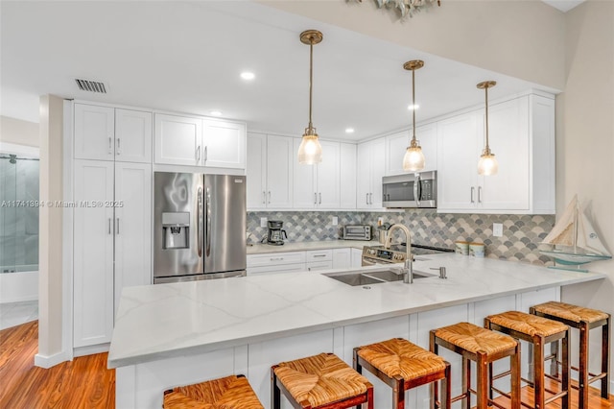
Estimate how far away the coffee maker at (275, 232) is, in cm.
424.6
